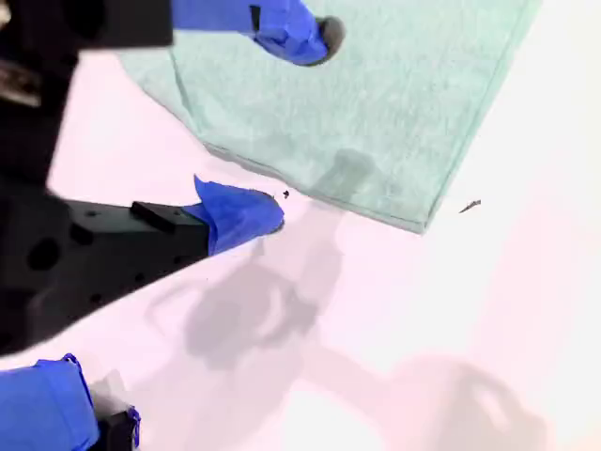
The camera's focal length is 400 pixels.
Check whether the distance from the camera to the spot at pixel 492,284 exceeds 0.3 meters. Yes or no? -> No
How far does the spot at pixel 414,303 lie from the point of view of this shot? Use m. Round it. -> The depth is 0.16 meters.
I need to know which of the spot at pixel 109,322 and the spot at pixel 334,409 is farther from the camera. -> Probably the spot at pixel 109,322.
